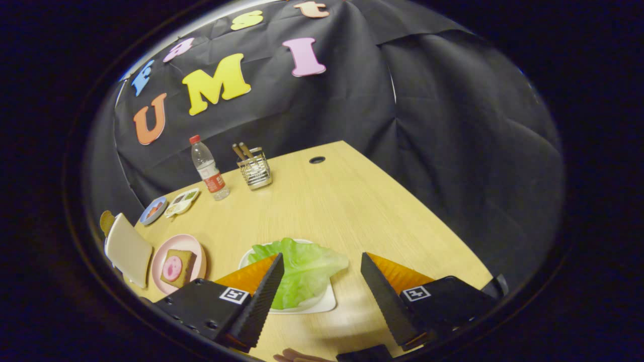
Ranking the point at 461,154 and the white tray located at 324,303 by distance from the camera, which comes out farther?
Options: the white tray located at 324,303 | the point at 461,154
-> the point at 461,154
Ranking the leafy greens located at 302,269 and the point at 310,182 by distance from the camera, which comes out farther?
Options: the leafy greens located at 302,269 | the point at 310,182
-> the point at 310,182
Ranking the point at 232,215 and the point at 324,286 by distance from the camera, which comes out farther?
Options: the point at 324,286 | the point at 232,215
-> the point at 232,215
Ranking the point at 190,198 and the point at 319,219 by distance from the camera, which comes out farther?
Options: the point at 190,198 | the point at 319,219
-> the point at 190,198
the depth at the point at 384,175?
Options: 16.4 inches | 28.7 inches
-> 16.4 inches
